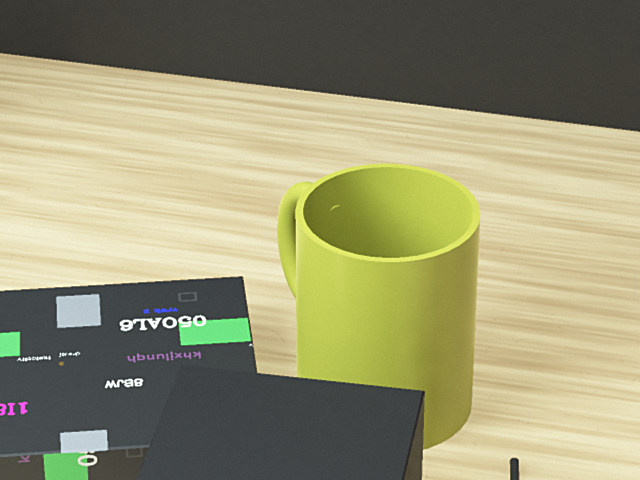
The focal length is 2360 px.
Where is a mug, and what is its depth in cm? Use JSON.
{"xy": [386, 298], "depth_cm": 98.3}
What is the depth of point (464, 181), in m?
1.218
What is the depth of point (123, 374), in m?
1.030
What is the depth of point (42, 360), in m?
1.039
